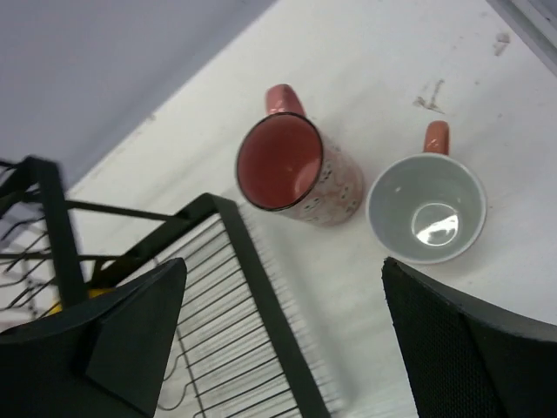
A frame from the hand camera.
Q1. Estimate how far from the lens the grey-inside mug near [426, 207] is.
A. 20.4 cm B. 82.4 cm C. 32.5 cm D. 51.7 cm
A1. C. 32.5 cm

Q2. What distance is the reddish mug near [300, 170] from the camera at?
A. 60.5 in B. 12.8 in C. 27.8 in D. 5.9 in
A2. B. 12.8 in

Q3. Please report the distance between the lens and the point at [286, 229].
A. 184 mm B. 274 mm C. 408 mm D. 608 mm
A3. C. 408 mm

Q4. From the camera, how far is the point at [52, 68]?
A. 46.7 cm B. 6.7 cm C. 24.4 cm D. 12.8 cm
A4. A. 46.7 cm

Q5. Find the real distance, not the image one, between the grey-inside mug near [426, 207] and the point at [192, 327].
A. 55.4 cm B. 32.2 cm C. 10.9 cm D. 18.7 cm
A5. B. 32.2 cm

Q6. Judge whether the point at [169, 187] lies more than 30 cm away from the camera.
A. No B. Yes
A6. B. Yes

